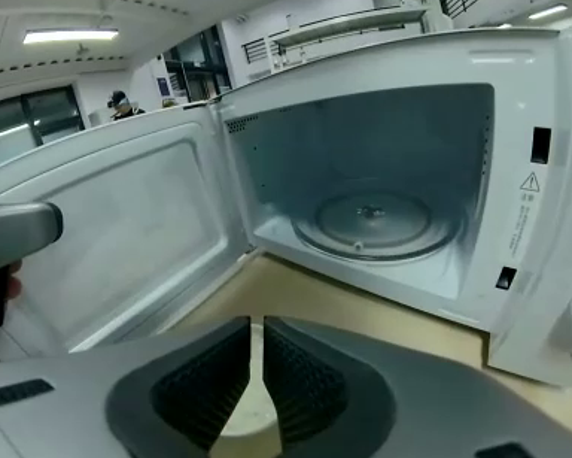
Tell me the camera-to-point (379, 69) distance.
About 0.134 m.
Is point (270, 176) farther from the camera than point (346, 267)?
Yes.
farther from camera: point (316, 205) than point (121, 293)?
Yes.
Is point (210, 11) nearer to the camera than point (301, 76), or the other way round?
Point (301, 76).
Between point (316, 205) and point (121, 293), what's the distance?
About 0.327 m.
